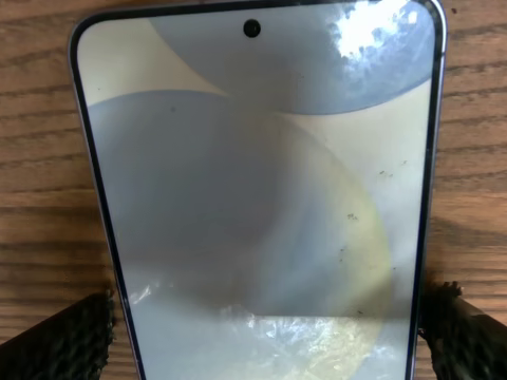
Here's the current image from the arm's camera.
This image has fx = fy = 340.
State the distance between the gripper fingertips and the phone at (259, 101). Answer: 6 cm
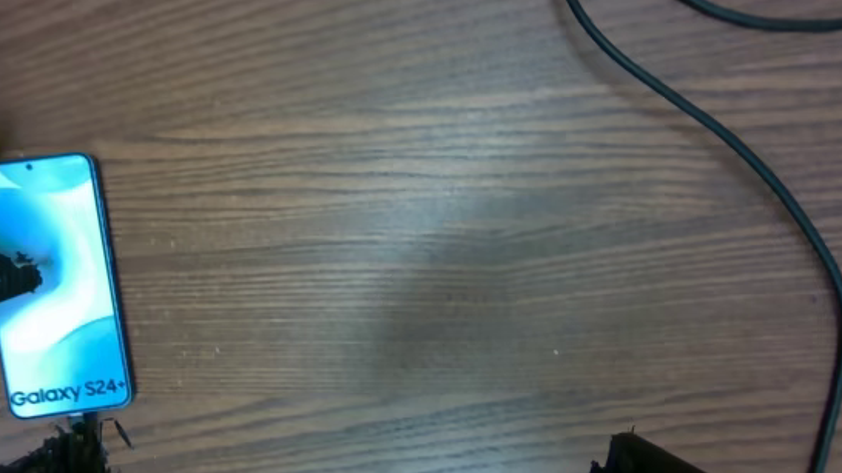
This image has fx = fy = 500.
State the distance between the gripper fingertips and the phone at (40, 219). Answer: 29 cm
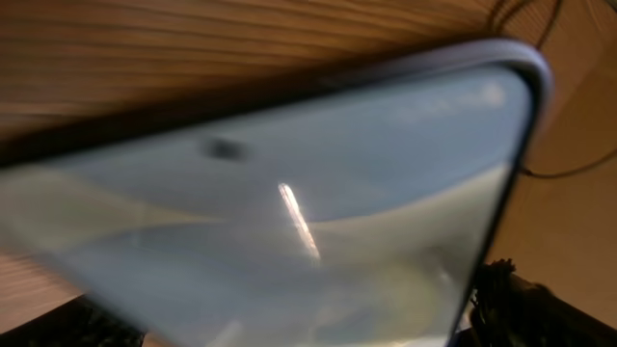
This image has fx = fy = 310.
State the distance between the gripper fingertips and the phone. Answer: 14 cm
